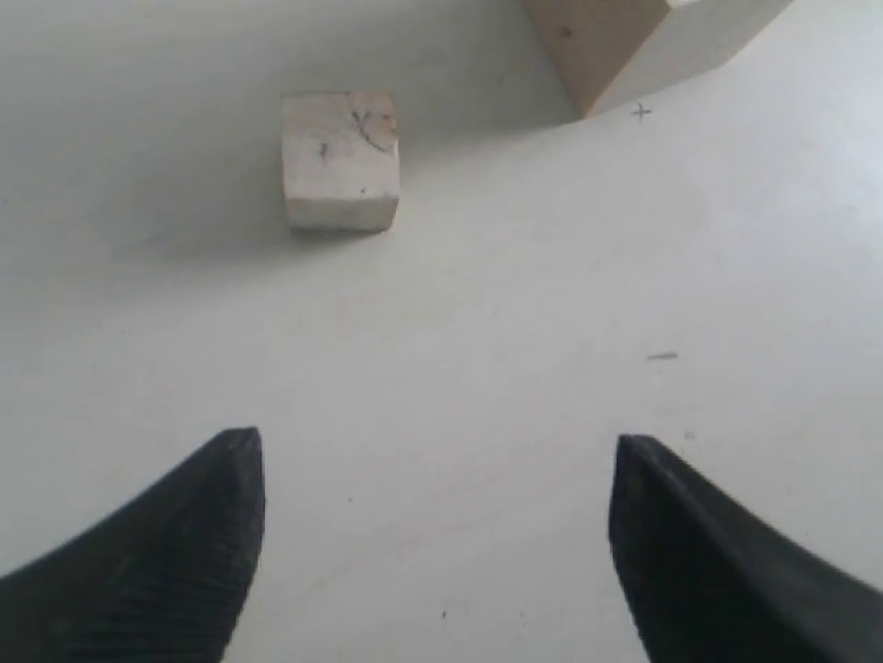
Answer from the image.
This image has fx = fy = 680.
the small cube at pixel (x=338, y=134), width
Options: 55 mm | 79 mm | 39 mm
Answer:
39 mm
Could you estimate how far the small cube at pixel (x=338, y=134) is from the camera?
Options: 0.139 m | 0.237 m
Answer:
0.237 m
